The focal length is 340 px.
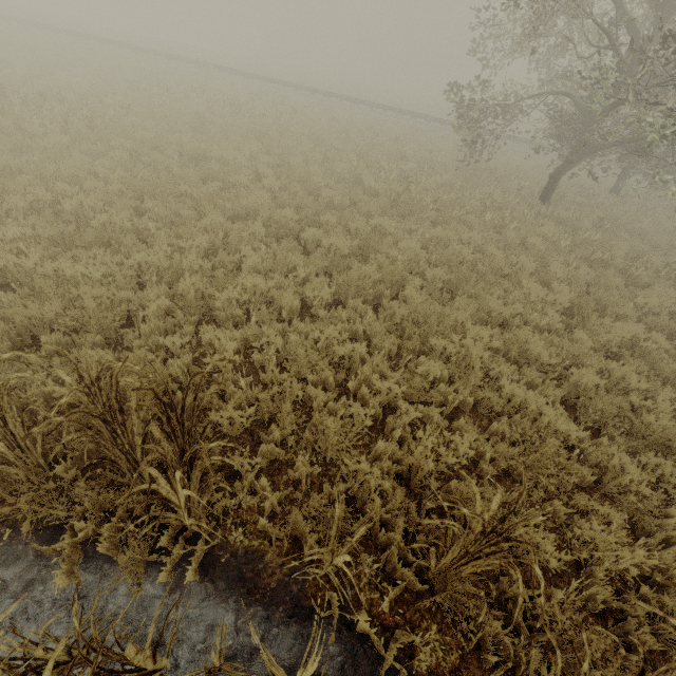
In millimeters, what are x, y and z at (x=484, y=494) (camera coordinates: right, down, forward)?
(1790, 1920, 4137)

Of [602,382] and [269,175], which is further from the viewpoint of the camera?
[269,175]

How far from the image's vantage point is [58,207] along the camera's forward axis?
7047 millimetres

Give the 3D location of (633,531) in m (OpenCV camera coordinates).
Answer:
(3.67, 2.41, 4.20)

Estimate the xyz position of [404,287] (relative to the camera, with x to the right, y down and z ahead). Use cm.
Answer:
(149, -113, 763)

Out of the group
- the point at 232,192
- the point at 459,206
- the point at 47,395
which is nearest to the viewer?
the point at 47,395

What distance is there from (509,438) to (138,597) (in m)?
4.60

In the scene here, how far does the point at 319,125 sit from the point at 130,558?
19.3 metres

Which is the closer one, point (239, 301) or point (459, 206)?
point (239, 301)

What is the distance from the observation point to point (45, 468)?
11.4 feet

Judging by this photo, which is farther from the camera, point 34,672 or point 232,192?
point 232,192

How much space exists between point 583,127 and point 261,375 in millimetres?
14330

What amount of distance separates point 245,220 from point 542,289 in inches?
283

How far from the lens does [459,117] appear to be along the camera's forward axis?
14.2m

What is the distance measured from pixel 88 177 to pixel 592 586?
1169cm

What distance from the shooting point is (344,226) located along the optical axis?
30.1 feet

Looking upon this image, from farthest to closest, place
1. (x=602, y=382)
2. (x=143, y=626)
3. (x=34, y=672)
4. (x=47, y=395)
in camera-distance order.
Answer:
(x=602, y=382) > (x=47, y=395) > (x=143, y=626) > (x=34, y=672)

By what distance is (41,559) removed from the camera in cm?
306

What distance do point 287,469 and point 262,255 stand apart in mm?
4561
